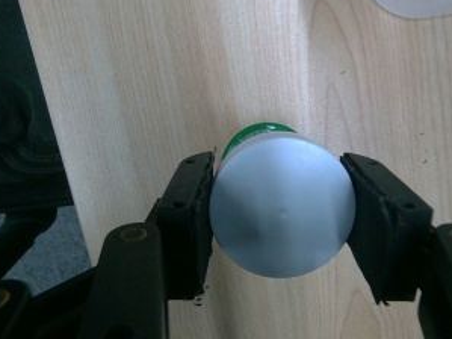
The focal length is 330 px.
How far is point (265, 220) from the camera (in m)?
0.088
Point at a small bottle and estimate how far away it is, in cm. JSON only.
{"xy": [283, 200], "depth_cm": 8.7}
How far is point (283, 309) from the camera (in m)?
0.174
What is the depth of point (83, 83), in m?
0.151
